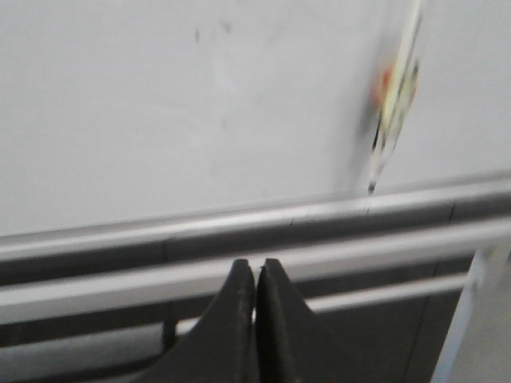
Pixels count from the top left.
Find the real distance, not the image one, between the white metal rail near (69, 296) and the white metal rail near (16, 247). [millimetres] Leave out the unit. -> 53
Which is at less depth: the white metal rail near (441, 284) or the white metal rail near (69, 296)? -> white metal rail near (69, 296)
